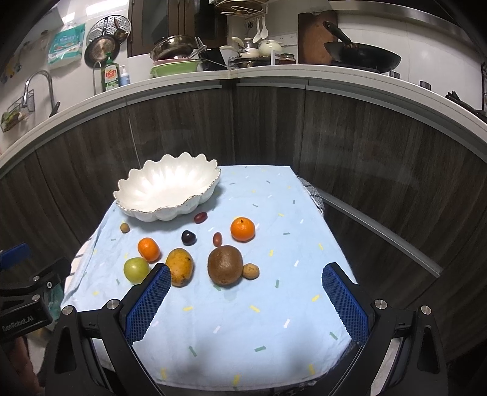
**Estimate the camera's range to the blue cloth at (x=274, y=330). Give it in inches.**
8.4 in

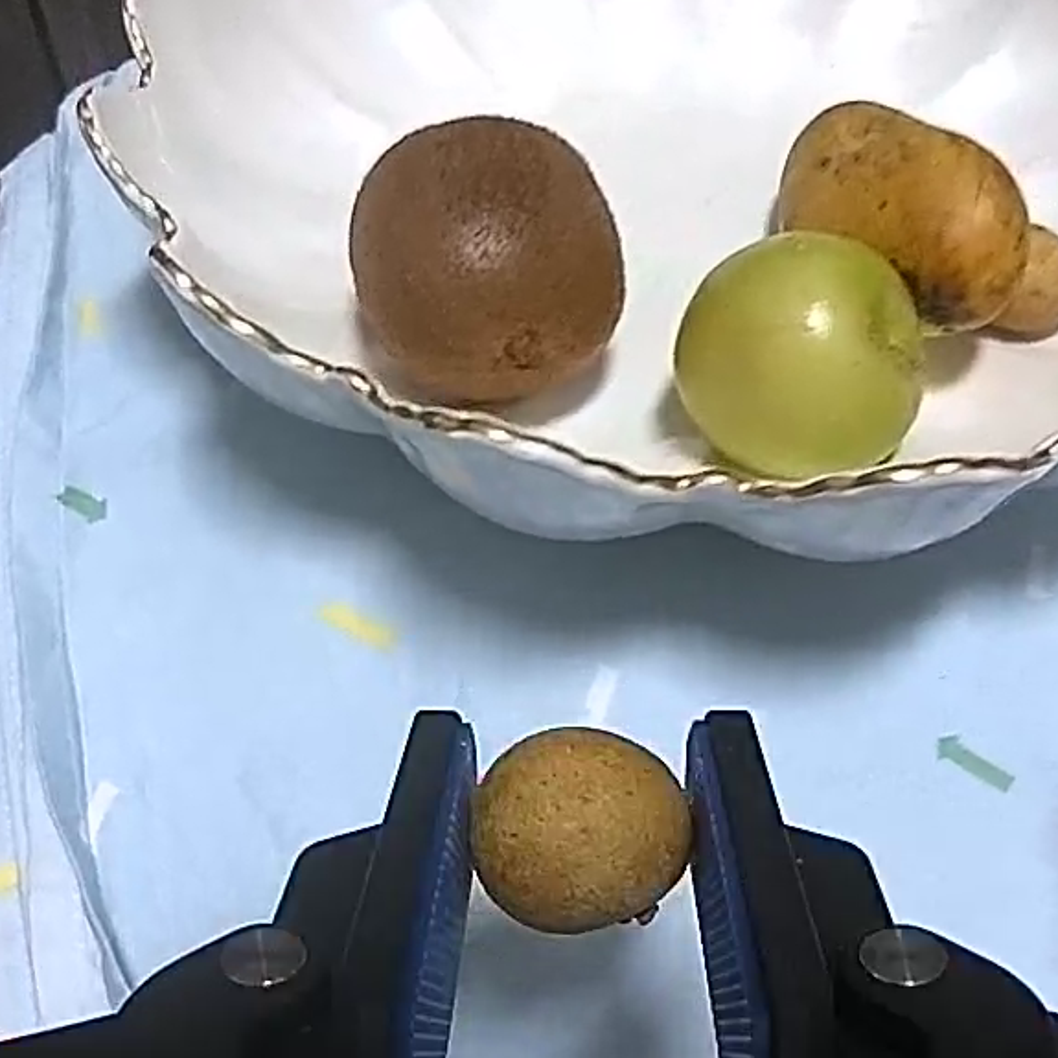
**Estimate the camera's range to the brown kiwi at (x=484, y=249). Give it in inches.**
8.1 in

